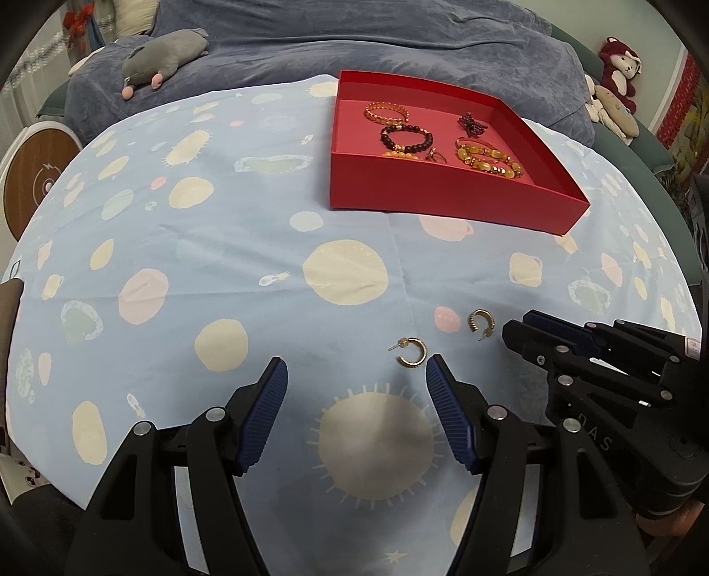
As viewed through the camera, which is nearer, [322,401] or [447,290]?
[322,401]

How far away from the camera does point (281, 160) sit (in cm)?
23.0

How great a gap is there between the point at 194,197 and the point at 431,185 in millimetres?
196

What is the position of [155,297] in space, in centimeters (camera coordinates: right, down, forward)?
(-13.9, 0.7, 15.2)

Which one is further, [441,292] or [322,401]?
[441,292]

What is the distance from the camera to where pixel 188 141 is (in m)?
0.25

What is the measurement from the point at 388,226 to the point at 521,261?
0.11 meters

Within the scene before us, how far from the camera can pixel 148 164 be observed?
9.08 inches

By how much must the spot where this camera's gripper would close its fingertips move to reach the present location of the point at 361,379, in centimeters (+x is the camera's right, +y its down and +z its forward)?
(0.4, 1.4, 1.1)

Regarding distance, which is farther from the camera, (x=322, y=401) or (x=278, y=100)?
(x=278, y=100)

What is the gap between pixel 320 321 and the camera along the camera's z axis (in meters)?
0.16

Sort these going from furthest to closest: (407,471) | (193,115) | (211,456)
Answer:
(193,115), (407,471), (211,456)

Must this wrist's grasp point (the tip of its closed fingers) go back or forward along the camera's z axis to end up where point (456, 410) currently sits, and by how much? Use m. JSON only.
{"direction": "back", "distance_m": 0.050}

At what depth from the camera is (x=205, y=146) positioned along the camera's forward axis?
0.24 m

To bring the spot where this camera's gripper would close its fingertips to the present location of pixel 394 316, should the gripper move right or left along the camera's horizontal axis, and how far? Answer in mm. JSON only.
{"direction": "right", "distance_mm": 24}

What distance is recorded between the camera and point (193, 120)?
283 millimetres

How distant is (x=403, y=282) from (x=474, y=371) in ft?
0.24

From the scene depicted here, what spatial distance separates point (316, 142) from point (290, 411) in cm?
24.7

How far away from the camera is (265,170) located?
222 millimetres

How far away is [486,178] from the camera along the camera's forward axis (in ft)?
0.55

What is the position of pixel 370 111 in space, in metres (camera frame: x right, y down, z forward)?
(0.020, -0.229, 0.301)

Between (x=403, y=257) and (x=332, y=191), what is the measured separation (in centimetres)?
6.8

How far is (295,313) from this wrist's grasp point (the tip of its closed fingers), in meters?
0.05

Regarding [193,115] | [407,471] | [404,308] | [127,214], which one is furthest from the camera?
[193,115]

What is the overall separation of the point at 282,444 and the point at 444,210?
19.5 centimetres

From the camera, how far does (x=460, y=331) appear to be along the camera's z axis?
15.9 cm

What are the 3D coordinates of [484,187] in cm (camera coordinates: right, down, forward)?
(9.5, -7.4, 17.6)
